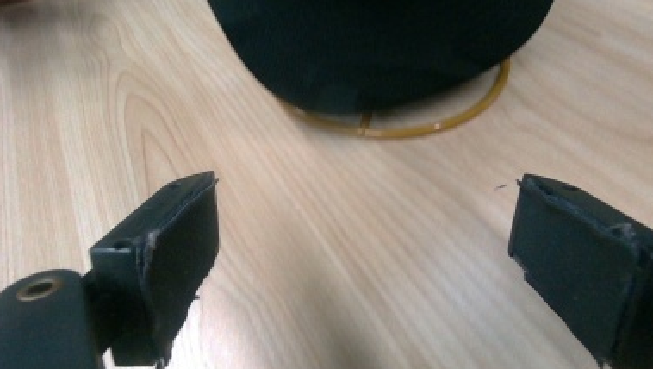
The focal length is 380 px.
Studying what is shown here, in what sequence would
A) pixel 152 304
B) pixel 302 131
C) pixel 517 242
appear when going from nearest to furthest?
pixel 152 304 < pixel 517 242 < pixel 302 131

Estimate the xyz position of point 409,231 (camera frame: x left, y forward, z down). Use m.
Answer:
(-0.038, 0.171, 0.022)

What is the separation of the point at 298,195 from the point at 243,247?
37 millimetres

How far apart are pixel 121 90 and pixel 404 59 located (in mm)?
186

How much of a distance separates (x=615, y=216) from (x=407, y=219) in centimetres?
10.6

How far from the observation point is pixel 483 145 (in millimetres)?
197

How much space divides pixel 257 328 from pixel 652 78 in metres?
0.259

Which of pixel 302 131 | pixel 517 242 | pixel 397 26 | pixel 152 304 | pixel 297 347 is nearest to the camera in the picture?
pixel 152 304

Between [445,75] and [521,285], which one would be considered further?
[445,75]

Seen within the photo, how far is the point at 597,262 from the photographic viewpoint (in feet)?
0.229

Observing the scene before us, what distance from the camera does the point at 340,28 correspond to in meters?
0.167

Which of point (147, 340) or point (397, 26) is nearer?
point (147, 340)

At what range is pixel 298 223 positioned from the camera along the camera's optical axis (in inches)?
6.99

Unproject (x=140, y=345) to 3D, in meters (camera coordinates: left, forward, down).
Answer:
(0.034, 0.069, 0.030)

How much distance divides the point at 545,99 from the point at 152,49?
0.266m

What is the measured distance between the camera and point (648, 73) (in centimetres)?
22.0

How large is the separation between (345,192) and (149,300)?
0.127 m

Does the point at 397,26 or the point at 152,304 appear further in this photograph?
the point at 397,26

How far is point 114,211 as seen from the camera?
18.9 centimetres

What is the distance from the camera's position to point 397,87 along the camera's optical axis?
190 mm

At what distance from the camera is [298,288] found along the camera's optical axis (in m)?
0.159

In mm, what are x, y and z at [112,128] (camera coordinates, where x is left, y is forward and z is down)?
(129, 225, -34)

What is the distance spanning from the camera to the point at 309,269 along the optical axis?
16.4cm
